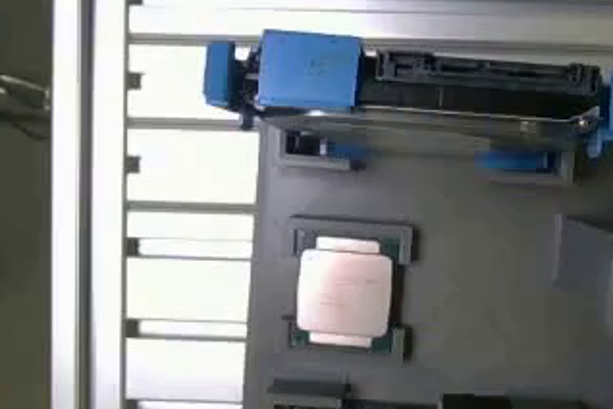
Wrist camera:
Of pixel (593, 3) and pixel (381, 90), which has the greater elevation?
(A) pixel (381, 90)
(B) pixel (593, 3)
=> A
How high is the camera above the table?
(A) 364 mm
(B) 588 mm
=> A
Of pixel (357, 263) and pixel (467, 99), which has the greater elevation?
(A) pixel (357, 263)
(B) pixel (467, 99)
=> B
